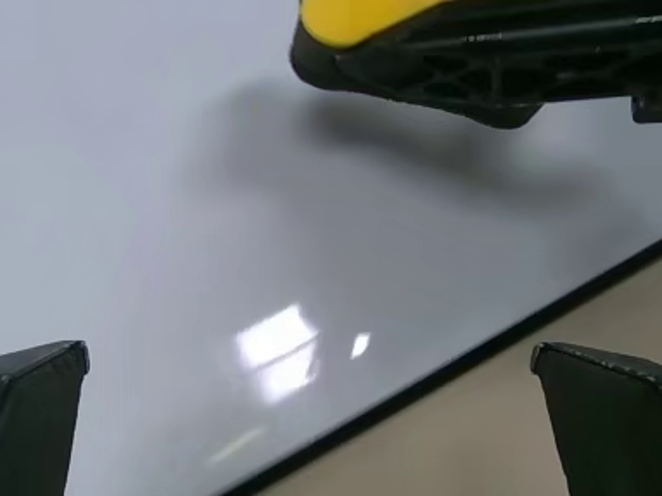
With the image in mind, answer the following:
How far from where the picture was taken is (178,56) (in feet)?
0.696

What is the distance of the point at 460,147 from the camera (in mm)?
235

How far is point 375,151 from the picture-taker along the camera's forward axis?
8.80 inches

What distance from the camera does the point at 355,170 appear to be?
8.62 inches

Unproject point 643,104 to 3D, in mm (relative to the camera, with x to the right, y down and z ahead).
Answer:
(71, -32, 168)

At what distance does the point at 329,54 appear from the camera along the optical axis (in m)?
0.170

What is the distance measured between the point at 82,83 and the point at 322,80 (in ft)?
0.243

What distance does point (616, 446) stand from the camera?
87 millimetres

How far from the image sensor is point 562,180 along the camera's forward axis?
0.246 m

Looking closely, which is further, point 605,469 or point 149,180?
point 149,180

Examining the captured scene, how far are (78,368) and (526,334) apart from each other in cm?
16.2

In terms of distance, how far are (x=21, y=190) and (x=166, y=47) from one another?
64mm

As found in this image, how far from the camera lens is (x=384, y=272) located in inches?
8.29

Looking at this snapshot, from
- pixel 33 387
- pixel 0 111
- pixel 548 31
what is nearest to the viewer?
pixel 33 387

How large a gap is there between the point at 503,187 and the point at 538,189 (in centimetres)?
1.3

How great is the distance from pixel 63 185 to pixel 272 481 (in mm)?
100

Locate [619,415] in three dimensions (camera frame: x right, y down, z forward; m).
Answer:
(0.035, 0.021, 0.087)

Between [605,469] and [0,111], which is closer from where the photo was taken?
[605,469]

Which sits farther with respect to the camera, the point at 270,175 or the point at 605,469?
the point at 270,175

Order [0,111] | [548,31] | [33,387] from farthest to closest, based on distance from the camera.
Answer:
[0,111], [548,31], [33,387]

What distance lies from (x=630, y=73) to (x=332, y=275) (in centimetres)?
9.1

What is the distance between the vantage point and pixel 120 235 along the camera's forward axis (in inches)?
7.36

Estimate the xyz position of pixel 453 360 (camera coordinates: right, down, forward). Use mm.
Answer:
(36, 34, 209)
